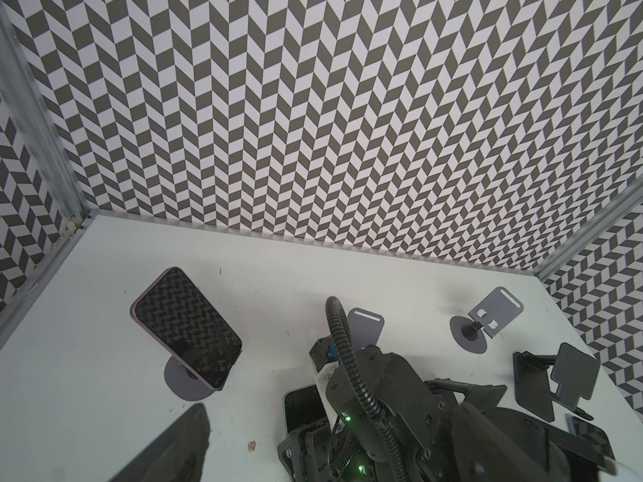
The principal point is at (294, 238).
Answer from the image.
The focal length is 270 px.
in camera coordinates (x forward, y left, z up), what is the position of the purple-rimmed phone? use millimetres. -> 319, 163, -70
